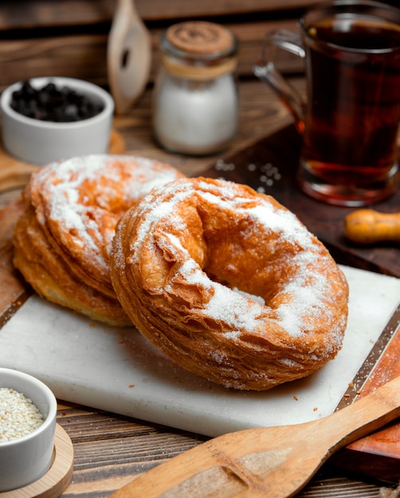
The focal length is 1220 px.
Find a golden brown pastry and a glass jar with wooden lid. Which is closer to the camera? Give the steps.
Golden brown pastry: pixel (229, 283), depth ≈ 65.4 cm
Glass jar with wooden lid: pixel (196, 88), depth ≈ 80.8 cm
Compare the depths: 65.4 < 80.8
Answer: golden brown pastry
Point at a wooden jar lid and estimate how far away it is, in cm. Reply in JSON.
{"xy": [200, 37], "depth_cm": 80.1}
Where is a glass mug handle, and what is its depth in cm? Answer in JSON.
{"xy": [276, 75], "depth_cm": 80.0}
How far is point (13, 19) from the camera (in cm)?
83.3
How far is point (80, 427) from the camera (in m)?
0.614
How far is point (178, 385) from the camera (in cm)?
62.2
